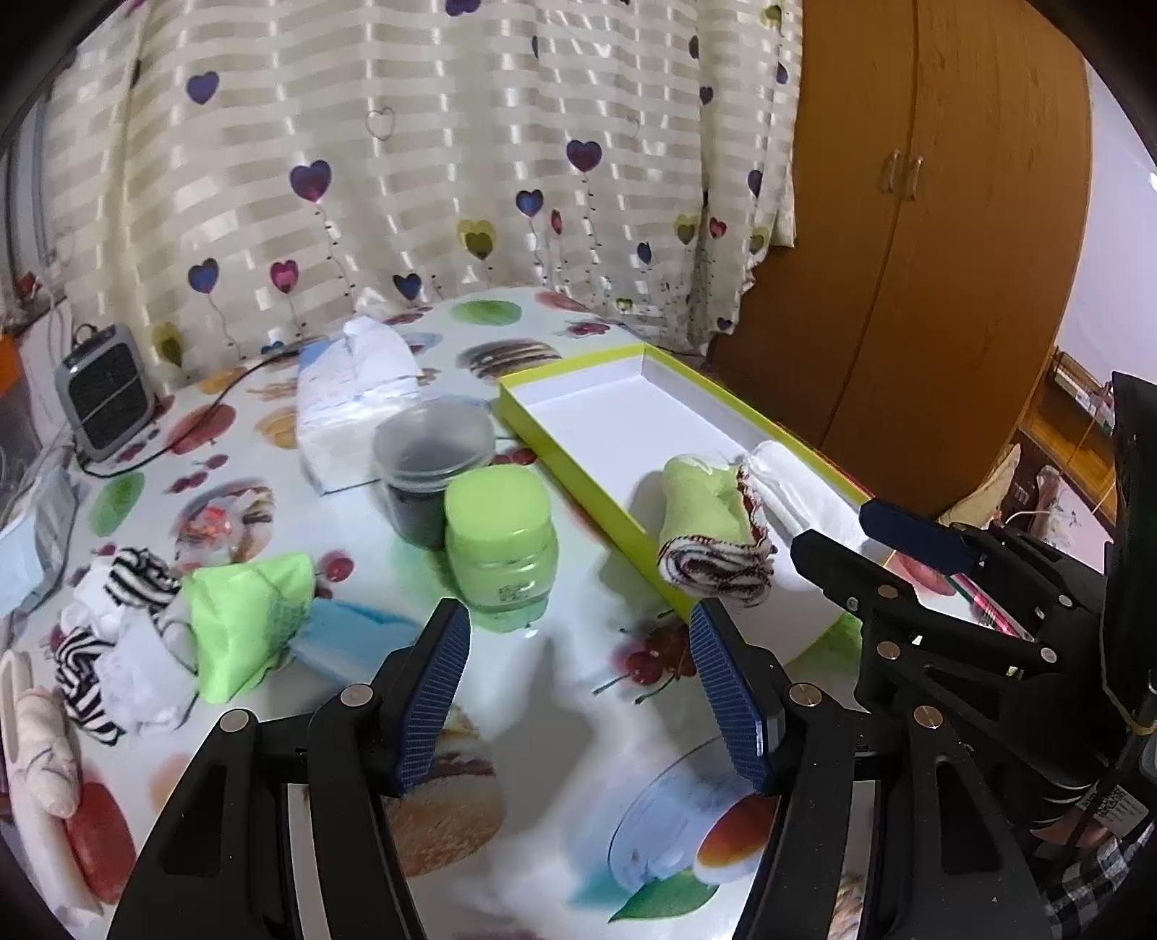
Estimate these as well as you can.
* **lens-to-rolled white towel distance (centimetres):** 27
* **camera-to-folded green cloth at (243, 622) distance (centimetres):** 17
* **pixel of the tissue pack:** (355, 406)
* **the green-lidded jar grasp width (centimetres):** 5
